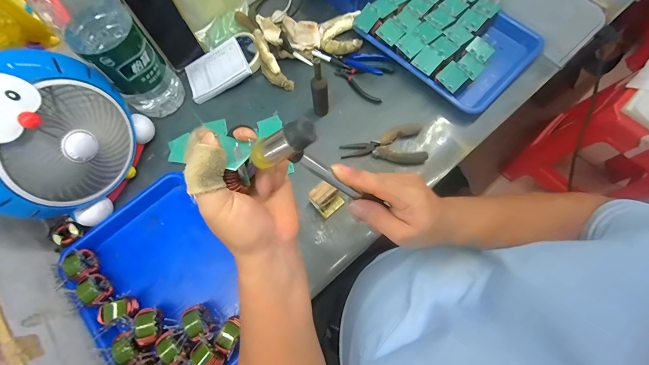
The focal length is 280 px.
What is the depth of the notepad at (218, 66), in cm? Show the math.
Edge pixels: (190, 88), (244, 53)
Actual span across the view ≈ 13.4 cm
Span in the image = √((244 − 190)² + (88 − 53)²) = 64 px
Depth = focal length × actual span / span in the image = 280 × 13.4 / 64 = 58.6 cm
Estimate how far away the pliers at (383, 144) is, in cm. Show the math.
Edge pixels: (339, 146), (419, 132)
Actual span across the view ≈ 15.3 cm
Span in the image = √((419 − 339)² + (146 − 132)²) = 81 px
Depth = focal length × actual span / span in the image = 280 × 15.3 / 81 = 52.9 cm
